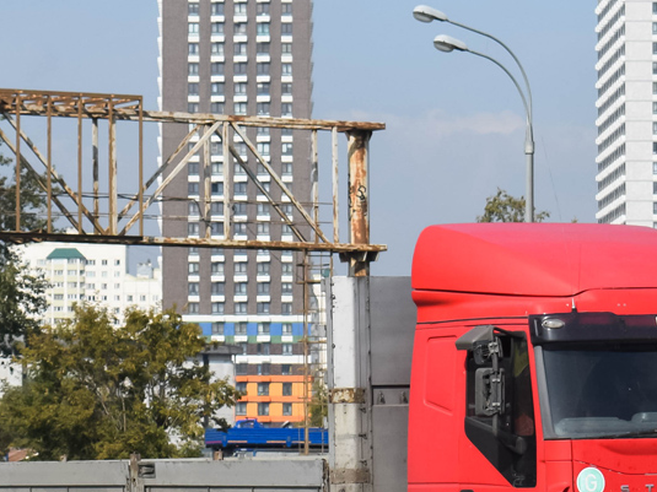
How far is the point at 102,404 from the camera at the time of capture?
70.0 meters

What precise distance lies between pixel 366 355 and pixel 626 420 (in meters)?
2.13

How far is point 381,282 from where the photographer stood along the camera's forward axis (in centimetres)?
1270

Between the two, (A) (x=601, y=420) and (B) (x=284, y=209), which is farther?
(B) (x=284, y=209)

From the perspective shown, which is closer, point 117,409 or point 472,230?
point 472,230

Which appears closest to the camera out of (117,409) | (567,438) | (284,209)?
(567,438)

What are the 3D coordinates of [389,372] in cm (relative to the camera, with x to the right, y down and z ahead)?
(41, 85, 1254)

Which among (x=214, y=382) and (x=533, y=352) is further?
(x=214, y=382)

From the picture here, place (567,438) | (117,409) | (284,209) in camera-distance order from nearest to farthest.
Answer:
(567,438)
(284,209)
(117,409)

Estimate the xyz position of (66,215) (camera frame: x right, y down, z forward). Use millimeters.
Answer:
(-3735, -439, 26655)

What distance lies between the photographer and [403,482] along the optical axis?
1225cm

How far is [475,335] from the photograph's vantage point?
37.7ft

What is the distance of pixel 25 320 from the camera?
2457 inches

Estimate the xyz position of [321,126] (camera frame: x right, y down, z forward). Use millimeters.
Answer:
(-104, -1675, 26371)

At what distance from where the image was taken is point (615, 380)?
11.2m

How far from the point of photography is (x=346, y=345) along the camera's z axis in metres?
12.6

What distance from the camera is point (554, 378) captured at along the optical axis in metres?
11.1

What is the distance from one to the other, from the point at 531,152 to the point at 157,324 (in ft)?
142

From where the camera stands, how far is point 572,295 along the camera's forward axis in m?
11.4

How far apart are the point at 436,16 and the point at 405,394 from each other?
1688cm

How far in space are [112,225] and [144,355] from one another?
43.5 meters

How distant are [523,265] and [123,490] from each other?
4.11m

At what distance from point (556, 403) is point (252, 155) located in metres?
17.2
